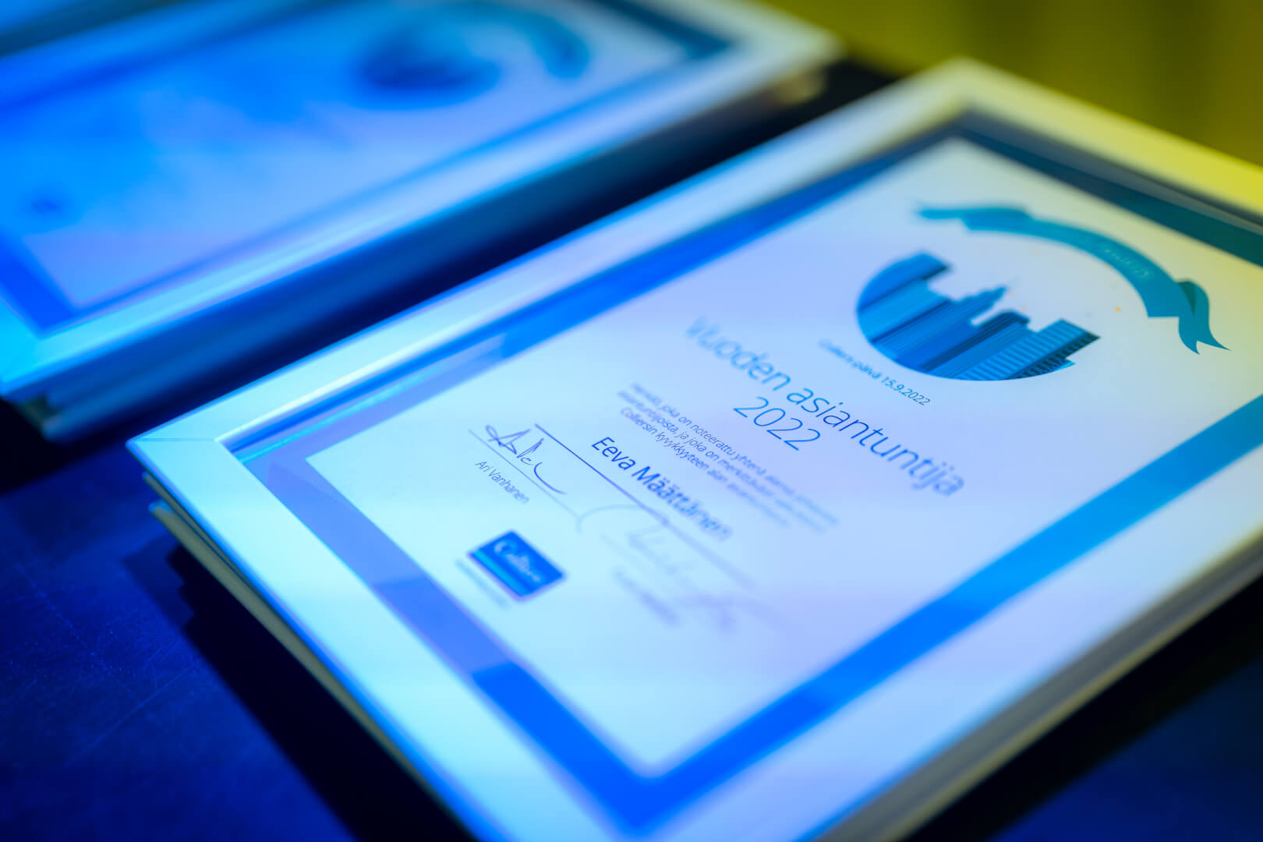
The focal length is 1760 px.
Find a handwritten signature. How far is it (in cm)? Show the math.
Pixel: (521, 454)
Opposite edges: (488, 424), (564, 493)
Size in the image = sqrt((564 - 488)^2 + (493 - 424)^2) = 103 px
True size ≈ 3.6 cm
Distance = focal length * true size / size in the image = 1760 * 3.6 / 103 = 61.5 cm
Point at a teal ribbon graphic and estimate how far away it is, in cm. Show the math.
Pixel: (1110, 252)
Opposite edges: (921, 210), (1222, 346)
Size in the image = sqrt((1222 - 921)^2 + (346 - 210)^2) = 330 px
True size ≈ 12.6 cm
Distance = focal length * true size / size in the image = 1760 * 12.6 / 330 = 67.2 cm
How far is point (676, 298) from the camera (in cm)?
68.1
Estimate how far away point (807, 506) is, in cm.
59.4
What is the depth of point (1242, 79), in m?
0.765
